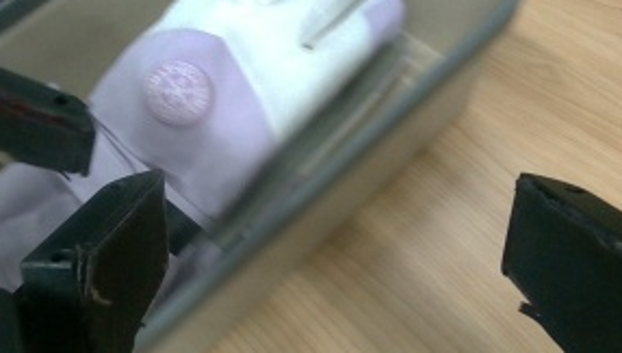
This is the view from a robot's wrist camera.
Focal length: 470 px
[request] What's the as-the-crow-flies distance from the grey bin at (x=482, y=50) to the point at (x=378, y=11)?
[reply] 6 centimeters
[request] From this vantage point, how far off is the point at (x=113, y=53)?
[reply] 29 centimeters
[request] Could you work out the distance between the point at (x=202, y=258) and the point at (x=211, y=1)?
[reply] 12 centimeters
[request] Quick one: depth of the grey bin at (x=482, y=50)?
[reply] 19 centimeters
